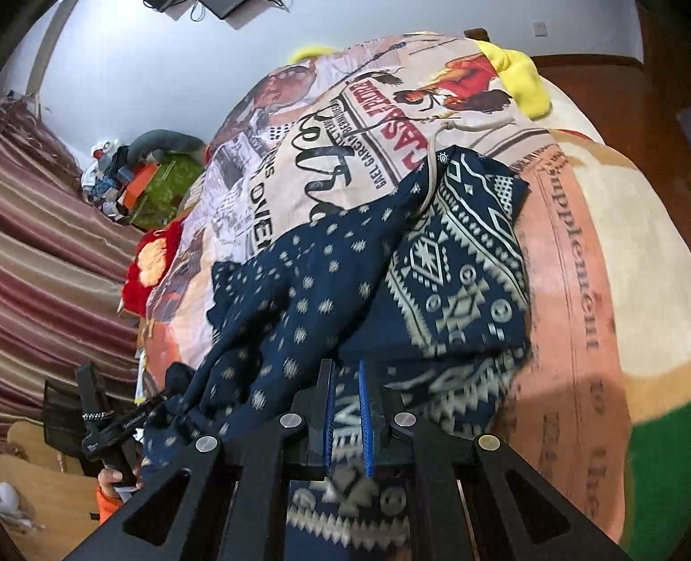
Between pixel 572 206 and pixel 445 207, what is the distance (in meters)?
0.098

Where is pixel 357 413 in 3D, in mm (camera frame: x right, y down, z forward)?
(7, 79, 150)

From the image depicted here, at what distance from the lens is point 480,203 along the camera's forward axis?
15.9 centimetres

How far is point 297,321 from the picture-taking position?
20.4 centimetres

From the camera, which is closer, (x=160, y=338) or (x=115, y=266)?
(x=160, y=338)

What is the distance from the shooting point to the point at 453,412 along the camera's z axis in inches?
4.82

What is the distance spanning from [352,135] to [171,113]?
1.603 meters

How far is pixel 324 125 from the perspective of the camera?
1.066 feet

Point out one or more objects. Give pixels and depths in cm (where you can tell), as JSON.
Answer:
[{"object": "navy garment", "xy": [456, 277], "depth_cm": 16.2}, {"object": "printed bedspread", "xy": [343, 139], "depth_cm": 30.2}, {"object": "pale drawstring", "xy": [433, 166], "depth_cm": 19.6}, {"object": "yellow cushion", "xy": [523, 76]}]

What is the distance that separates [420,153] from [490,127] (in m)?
0.077

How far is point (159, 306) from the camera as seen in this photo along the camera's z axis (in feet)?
1.430

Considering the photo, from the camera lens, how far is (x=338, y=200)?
0.989 feet

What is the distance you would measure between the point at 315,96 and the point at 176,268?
0.475 m

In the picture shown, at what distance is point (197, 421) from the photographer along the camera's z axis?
19.6 cm

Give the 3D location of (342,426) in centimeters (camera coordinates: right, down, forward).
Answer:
(-0.2, 8.7, 14.8)

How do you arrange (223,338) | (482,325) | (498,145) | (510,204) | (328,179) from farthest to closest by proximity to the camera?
(328,179), (223,338), (498,145), (510,204), (482,325)

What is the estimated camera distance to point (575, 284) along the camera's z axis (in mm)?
127

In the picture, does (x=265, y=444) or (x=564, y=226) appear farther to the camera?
(x=564, y=226)
